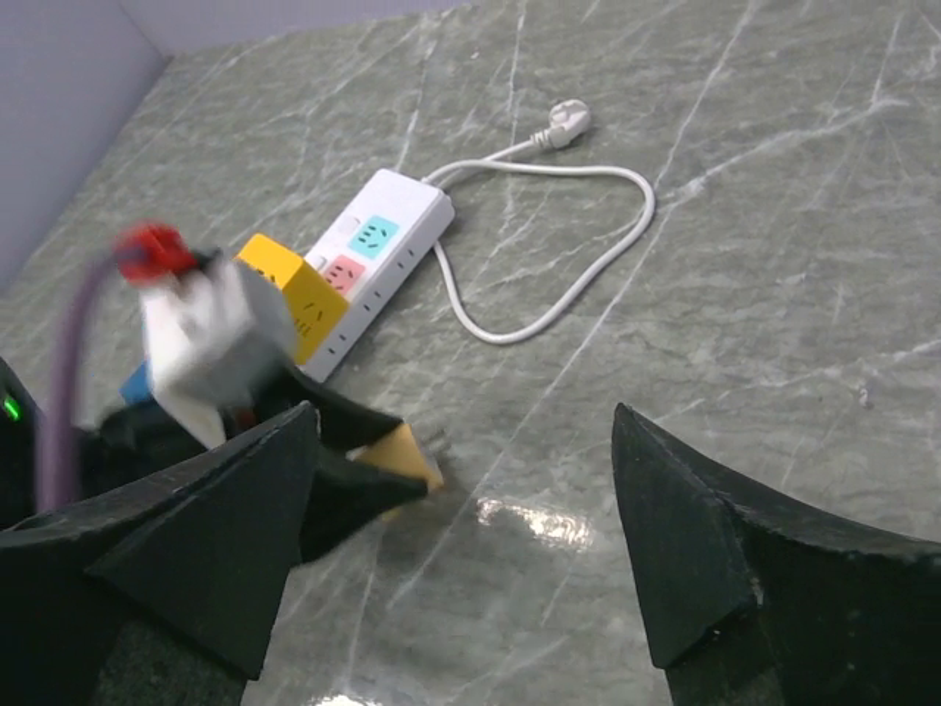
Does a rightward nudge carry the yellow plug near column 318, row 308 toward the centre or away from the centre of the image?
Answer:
toward the centre
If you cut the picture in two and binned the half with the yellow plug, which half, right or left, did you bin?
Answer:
left
